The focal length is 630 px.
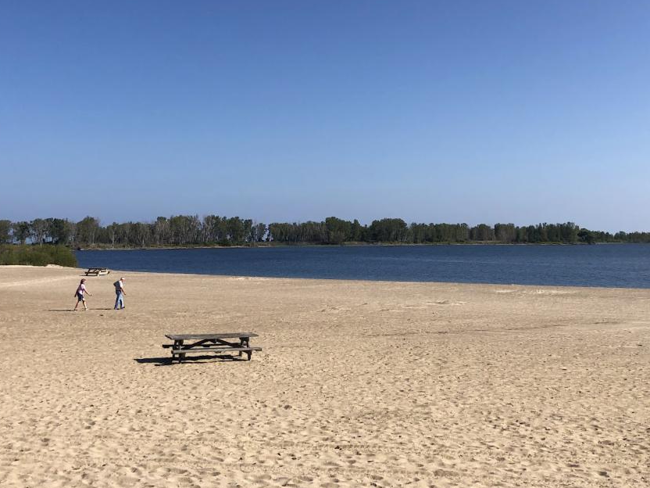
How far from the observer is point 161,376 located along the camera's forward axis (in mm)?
12034

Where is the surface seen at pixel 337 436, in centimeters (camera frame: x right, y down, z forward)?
(17, 246, 809)

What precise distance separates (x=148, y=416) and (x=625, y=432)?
6.54 meters

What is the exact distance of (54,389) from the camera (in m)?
10.8

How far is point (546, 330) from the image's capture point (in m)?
18.7

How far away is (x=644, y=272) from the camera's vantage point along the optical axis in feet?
209

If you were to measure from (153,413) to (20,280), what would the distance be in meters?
37.6

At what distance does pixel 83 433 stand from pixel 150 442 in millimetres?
1001

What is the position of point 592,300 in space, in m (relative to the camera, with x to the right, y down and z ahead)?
(12.74, 2.71, 29.30)

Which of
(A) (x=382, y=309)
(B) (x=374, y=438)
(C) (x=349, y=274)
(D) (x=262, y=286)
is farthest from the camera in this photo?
(C) (x=349, y=274)

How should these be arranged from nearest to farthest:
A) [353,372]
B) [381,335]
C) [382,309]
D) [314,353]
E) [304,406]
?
[304,406], [353,372], [314,353], [381,335], [382,309]

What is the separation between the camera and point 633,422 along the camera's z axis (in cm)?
866

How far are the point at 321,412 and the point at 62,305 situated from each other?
20.2 meters

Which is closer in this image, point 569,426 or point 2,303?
point 569,426

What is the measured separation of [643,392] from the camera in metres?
10.5

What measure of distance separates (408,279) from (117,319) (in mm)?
35344

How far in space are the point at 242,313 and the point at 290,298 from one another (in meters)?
7.50

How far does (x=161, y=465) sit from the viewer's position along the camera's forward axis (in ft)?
23.0

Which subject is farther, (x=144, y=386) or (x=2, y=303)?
(x=2, y=303)

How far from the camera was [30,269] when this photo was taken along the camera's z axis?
55.5 m

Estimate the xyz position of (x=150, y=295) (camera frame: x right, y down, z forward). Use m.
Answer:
(-8.83, 2.60, 32.52)

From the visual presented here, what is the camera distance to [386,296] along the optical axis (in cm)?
3112

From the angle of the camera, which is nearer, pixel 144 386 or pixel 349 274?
pixel 144 386
